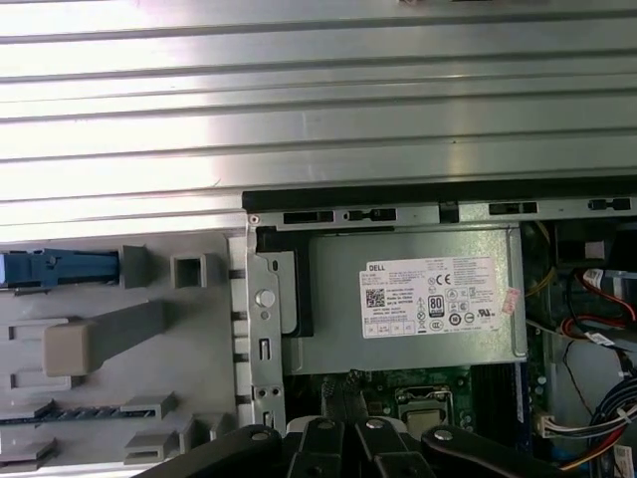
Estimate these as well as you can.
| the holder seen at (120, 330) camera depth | 11 inches. |
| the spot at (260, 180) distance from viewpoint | 15 inches. |
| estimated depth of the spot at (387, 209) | 8 inches. |
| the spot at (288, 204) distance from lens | 8 inches. |
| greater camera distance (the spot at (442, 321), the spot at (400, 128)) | The spot at (400, 128). |
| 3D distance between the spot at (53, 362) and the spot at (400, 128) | 13 inches. |
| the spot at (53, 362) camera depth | 9 inches. |
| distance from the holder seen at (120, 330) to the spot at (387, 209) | 8 inches. |
